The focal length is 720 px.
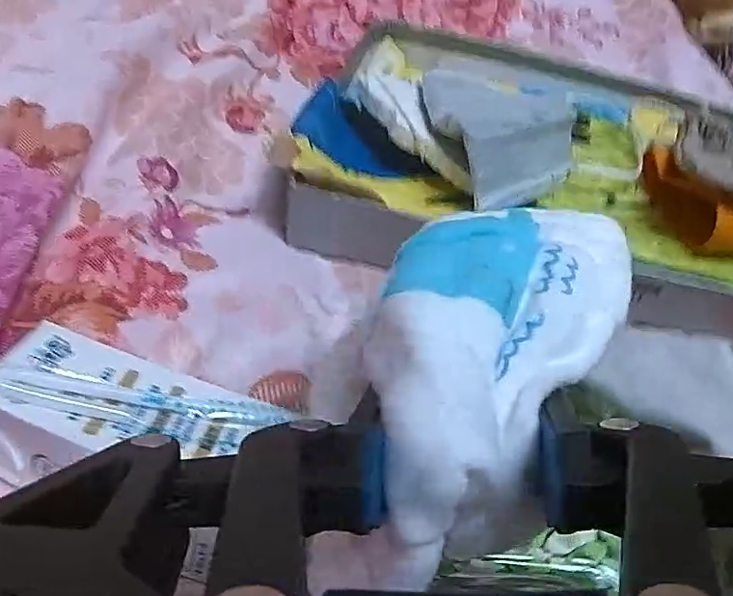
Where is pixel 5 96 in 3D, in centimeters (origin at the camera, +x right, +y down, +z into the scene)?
(-17.7, -9.1, 30.7)

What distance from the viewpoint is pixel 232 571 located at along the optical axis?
6.9 cm

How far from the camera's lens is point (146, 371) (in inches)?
8.85

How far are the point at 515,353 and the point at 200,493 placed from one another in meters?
0.07

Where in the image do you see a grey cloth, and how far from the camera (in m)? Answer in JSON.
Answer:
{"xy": [504, 138], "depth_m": 0.384}

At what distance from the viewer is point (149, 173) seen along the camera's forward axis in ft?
1.09

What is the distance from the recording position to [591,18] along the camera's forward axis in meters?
0.63

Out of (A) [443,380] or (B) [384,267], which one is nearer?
(A) [443,380]

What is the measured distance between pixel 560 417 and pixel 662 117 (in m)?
0.48

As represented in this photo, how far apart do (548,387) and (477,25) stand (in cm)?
52.7

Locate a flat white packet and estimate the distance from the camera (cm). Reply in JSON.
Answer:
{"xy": [99, 408], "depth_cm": 20.1}

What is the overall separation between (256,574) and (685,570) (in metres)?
0.04

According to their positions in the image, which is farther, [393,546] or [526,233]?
[526,233]

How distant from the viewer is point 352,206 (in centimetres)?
33.3

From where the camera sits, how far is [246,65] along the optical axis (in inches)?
17.78

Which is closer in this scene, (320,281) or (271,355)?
(271,355)

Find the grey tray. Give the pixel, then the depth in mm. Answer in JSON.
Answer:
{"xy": [360, 225], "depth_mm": 337}

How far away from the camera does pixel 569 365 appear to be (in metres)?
0.13

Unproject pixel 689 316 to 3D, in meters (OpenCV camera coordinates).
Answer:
(0.160, 0.012, 0.334)

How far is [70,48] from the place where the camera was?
357 millimetres
